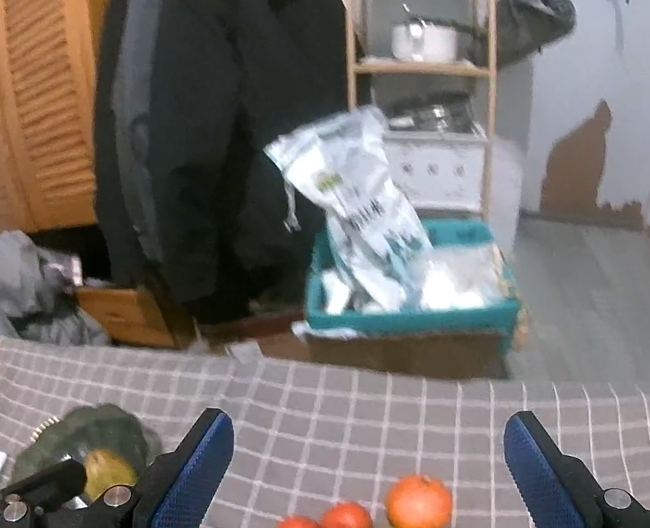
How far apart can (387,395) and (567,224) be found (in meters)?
1.533

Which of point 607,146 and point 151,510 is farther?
point 607,146

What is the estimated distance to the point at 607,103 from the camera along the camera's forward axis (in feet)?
4.108

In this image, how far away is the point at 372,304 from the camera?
2.203 feet

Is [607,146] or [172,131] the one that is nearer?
[172,131]

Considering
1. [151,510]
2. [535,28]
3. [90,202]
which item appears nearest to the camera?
[151,510]

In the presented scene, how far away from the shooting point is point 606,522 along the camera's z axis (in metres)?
0.052

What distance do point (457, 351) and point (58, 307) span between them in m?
1.058

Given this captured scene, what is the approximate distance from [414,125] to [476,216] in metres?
0.252

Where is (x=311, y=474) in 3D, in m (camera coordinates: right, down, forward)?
(-0.018, 0.218, 0.372)

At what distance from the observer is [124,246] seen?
76.9cm

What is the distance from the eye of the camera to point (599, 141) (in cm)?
134.7

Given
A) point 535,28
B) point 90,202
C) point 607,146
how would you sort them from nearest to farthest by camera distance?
point 535,28 → point 90,202 → point 607,146

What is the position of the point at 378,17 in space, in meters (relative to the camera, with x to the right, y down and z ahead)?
(0.124, -0.676, 0.926)

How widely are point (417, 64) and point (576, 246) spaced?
43.29 inches

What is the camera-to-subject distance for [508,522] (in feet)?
0.974

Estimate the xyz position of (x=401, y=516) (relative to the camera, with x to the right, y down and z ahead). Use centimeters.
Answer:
(6.2, 21.7, 28.8)

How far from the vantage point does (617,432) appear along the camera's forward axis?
333 millimetres

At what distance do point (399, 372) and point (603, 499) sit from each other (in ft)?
2.065

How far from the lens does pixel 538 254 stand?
4.443 ft

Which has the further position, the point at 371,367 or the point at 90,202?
the point at 90,202

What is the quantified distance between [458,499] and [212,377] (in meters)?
0.332

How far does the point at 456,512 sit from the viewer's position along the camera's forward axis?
1.046 ft
